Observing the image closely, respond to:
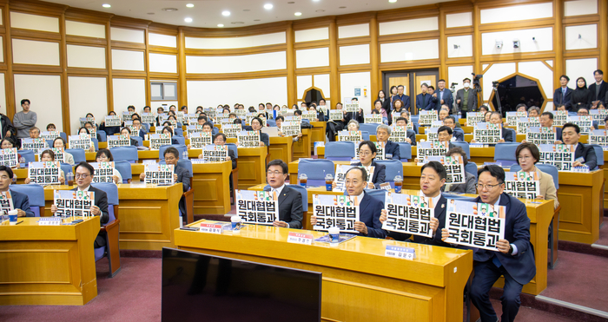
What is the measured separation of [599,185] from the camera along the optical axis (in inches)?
185

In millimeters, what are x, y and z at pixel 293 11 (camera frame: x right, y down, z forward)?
(-347, -4777, 14164)

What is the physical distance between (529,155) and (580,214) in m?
1.40

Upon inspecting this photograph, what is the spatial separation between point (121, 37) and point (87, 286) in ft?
39.8

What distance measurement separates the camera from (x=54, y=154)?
252 inches

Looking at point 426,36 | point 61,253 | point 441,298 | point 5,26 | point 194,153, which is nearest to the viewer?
point 441,298

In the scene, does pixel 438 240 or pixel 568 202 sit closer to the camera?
pixel 438 240

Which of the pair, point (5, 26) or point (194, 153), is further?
point (5, 26)

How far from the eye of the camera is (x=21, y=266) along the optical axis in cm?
390

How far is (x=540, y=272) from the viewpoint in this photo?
360cm

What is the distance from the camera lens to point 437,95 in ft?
39.2

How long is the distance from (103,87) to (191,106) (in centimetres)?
334

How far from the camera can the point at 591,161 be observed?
5.04 metres

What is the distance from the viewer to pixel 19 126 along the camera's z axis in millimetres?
11047

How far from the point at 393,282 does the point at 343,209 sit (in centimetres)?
76

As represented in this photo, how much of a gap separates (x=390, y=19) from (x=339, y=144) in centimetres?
893

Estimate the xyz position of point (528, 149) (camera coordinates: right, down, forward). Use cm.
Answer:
(193, -10, 380)

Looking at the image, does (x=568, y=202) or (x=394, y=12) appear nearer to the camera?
(x=568, y=202)

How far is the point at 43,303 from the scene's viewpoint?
154 inches

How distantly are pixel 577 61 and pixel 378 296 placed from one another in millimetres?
12195

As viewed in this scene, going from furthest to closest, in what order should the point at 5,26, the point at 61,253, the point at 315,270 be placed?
the point at 5,26, the point at 61,253, the point at 315,270

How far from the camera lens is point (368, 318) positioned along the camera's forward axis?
2.50m

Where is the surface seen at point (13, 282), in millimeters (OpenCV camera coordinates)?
(-2578, 1079, 3930)
